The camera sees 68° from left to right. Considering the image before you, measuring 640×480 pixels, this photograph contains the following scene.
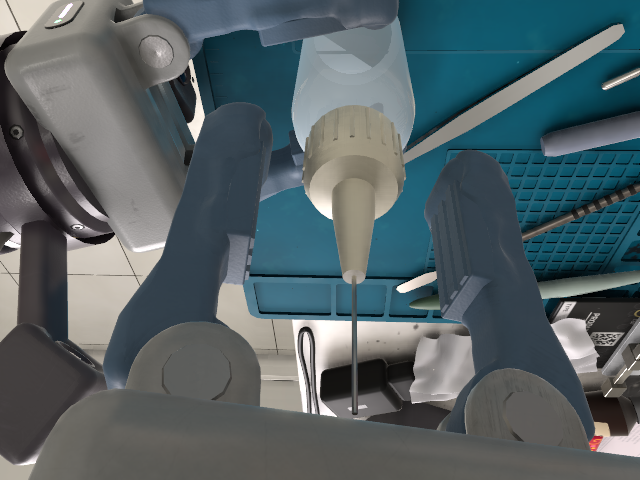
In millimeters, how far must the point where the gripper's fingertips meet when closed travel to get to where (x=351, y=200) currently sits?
21

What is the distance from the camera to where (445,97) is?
191mm

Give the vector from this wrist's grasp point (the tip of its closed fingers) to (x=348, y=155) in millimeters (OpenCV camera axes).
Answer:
(-2, 0, -16)

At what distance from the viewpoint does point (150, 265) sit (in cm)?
144.0

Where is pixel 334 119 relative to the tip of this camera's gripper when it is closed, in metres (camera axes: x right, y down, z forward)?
(-0.005, -0.010, -0.008)

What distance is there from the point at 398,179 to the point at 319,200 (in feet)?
0.064

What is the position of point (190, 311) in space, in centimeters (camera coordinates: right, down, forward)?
(-2.0, 1.1, 7.4)

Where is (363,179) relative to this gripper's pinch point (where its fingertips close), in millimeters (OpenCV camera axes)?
(1, 5, -14)

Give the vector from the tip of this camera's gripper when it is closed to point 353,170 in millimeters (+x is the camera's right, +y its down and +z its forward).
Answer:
(-1, 3, -15)

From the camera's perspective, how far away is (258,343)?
1.726 meters

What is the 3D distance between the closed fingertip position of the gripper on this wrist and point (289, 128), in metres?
0.092

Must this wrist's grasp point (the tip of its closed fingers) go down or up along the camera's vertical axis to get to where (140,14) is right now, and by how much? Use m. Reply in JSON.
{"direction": "up", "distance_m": 0.043}

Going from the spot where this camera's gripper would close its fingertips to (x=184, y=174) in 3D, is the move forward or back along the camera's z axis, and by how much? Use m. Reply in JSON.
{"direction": "forward", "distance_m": 0.039}

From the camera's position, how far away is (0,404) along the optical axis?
103 mm

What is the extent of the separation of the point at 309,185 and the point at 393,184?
0.020 metres

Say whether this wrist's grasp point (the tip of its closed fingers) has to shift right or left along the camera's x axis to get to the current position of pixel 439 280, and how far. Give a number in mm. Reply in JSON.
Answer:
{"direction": "right", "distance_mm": 19}

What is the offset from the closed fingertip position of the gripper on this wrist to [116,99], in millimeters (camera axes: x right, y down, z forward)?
(-63, -19, 4)

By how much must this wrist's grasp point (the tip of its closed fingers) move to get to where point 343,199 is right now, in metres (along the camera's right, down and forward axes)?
(-0.003, 0.010, -0.018)

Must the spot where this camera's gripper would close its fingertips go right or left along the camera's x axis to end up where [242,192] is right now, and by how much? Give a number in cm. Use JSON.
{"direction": "left", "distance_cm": 2.4}

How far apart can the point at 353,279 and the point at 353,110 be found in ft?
0.147
